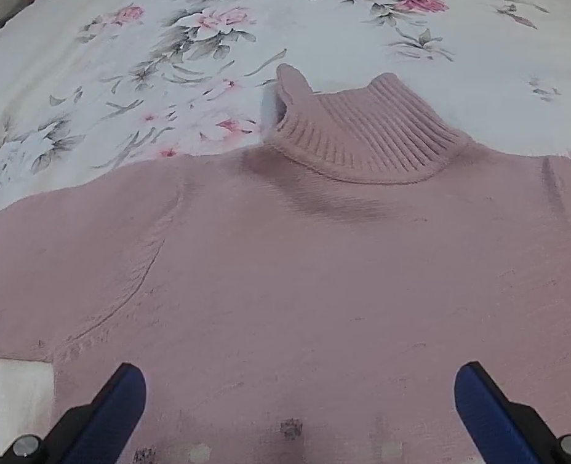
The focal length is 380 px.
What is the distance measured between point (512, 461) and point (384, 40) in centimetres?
50.1

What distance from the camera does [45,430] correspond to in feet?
0.59

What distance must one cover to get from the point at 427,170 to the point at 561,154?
0.15 m

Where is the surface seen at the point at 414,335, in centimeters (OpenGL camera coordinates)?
(7.8, -6.2, -21.4)

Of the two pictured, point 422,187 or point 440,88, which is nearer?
point 422,187

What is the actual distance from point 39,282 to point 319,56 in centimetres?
38.8

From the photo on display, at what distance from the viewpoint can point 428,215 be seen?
0.890ft

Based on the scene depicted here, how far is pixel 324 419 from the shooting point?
0.19 metres

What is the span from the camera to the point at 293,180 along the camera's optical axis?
29.3 cm

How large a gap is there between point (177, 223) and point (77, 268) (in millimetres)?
85

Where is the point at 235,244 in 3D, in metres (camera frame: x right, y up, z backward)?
(-0.035, -0.008, -0.266)

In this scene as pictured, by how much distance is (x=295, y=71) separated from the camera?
1.182 feet

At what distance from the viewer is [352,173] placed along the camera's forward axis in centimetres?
29.5

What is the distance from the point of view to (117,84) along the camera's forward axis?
0.43 m

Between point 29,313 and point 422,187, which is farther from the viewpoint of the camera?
point 422,187

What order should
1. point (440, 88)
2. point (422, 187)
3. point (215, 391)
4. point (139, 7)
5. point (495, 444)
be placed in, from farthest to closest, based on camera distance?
1. point (139, 7)
2. point (440, 88)
3. point (422, 187)
4. point (215, 391)
5. point (495, 444)

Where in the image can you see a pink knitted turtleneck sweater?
[348, 265]

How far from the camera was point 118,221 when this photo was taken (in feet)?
0.92
